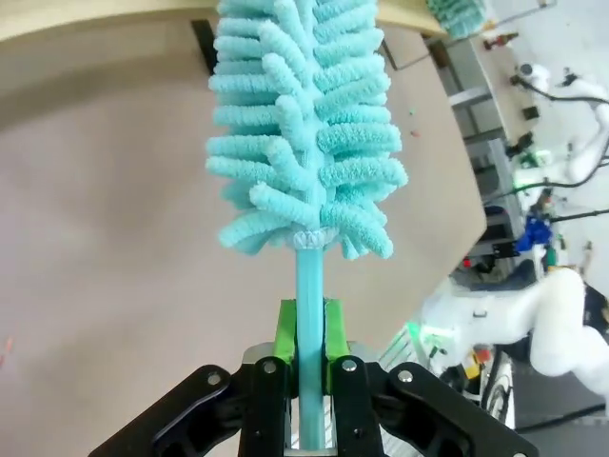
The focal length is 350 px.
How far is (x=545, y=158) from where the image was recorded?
6.520 ft

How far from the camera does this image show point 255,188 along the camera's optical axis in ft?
0.326

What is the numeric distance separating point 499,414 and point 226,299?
1.026m

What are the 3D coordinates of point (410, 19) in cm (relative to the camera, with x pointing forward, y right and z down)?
(37.8, 13.9, -28.1)

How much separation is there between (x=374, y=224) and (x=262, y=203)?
3.8 cm

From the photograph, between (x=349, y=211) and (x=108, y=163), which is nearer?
(x=349, y=211)

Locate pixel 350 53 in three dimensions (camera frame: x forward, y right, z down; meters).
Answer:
(0.110, 0.016, -0.063)

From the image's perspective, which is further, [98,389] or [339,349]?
[98,389]

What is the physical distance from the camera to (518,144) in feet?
4.933

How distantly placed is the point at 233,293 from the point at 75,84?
0.279 meters

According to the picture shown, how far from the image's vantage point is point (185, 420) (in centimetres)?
8.8

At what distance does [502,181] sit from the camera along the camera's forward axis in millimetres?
1537

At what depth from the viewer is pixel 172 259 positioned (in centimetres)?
32.4

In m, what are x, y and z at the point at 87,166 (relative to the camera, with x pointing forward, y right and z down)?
(0.277, -0.205, -0.064)

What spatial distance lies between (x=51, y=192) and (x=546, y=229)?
2.012m

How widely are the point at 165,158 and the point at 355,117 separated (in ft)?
0.892

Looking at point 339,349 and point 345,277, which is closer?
point 339,349

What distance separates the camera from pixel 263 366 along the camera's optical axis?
10.6cm

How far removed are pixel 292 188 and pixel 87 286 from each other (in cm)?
25.9

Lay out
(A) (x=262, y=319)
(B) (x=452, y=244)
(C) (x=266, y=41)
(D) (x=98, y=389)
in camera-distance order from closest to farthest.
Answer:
(C) (x=266, y=41) → (D) (x=98, y=389) → (A) (x=262, y=319) → (B) (x=452, y=244)

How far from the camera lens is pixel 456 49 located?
2682 mm

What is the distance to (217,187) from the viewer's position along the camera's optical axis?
0.365 m

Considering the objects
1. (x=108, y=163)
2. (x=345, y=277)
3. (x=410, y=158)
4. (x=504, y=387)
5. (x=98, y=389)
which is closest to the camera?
(x=98, y=389)
